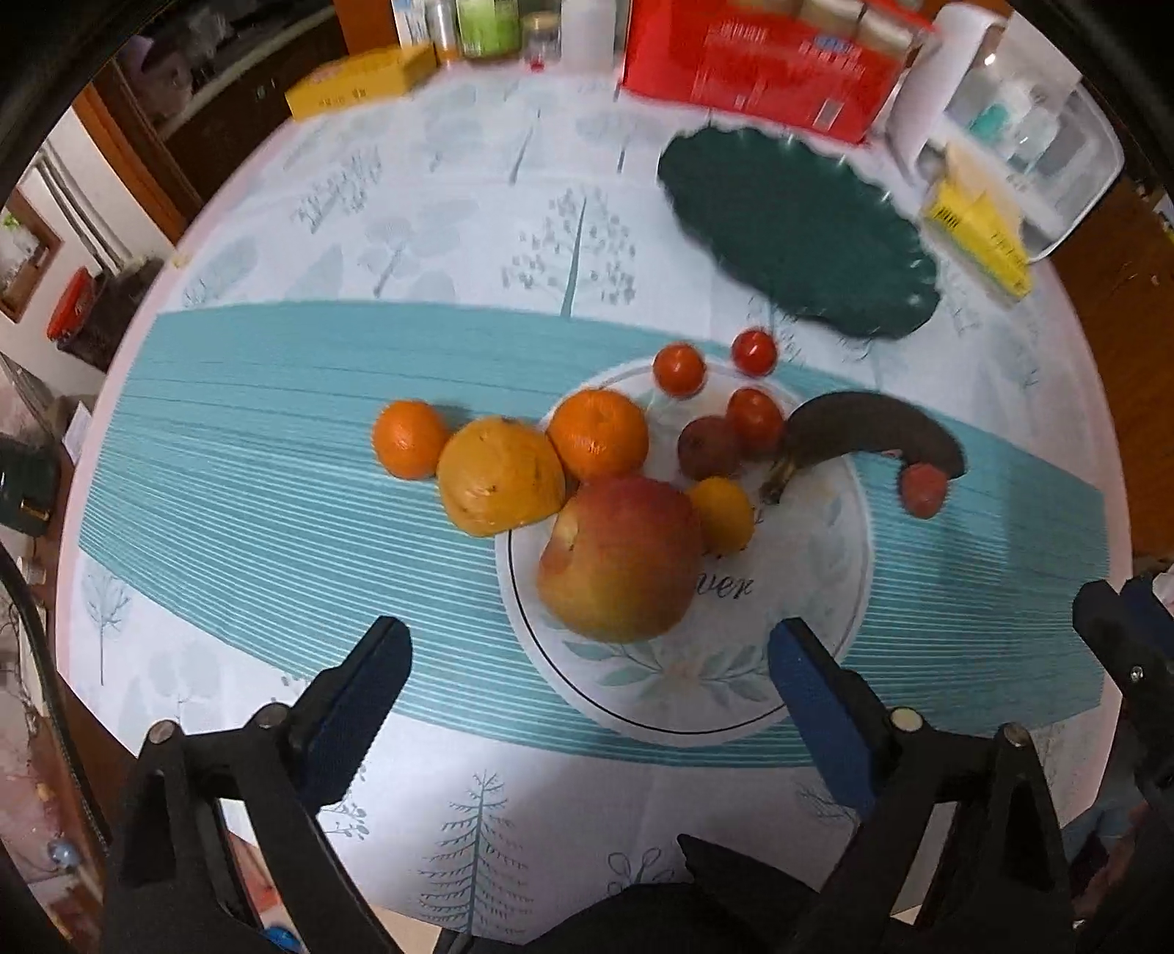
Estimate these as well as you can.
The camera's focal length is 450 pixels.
The apple located at column 621, row 558 measures 2.3 inches across.
In reality, the dark reddish fruit located at column 706, row 445 is 1.2 inches wide.
Given the dark reddish fruit located at column 706, row 445 and the dark green scalloped plate located at column 784, row 216, the farther one from the lens is the dark green scalloped plate.
The range from the camera to the apple located at column 621, row 558 is 6.1 inches.
The vector from the white plate located at column 695, row 684 to the apple located at column 621, row 558 has a length of 3.6 inches.
